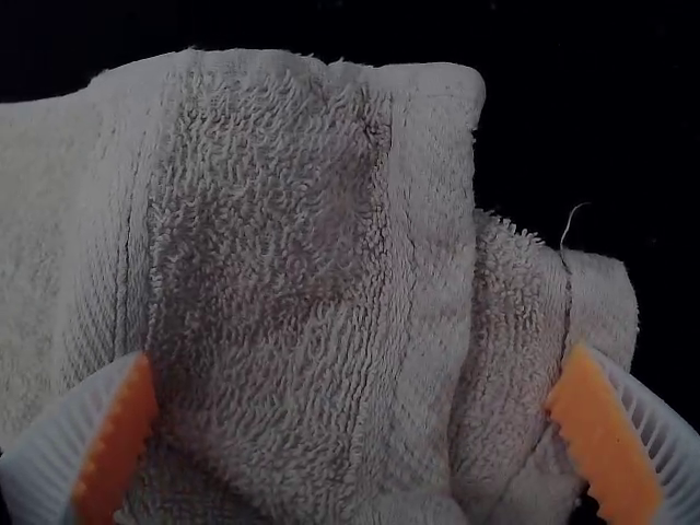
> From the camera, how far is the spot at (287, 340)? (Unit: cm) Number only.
12.8
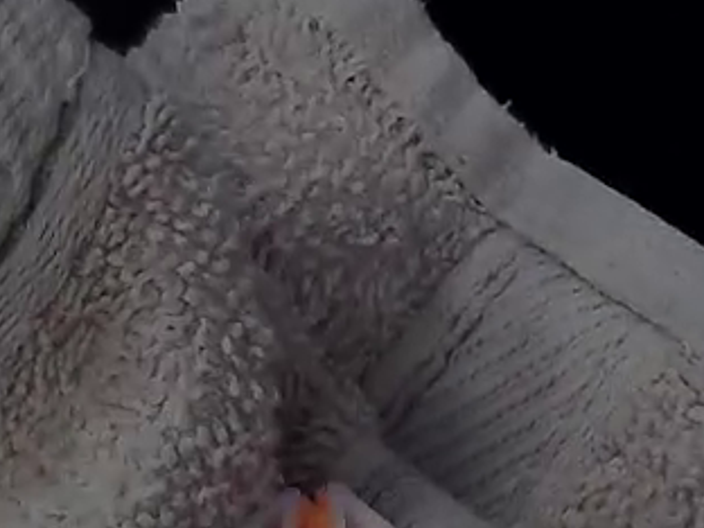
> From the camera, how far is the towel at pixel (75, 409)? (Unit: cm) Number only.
12.3
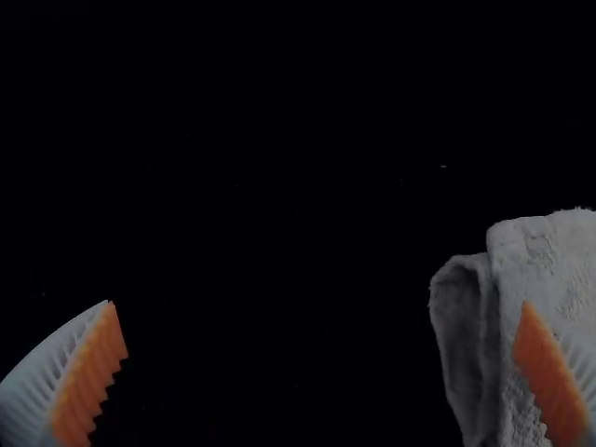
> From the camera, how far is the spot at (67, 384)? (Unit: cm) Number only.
8.8
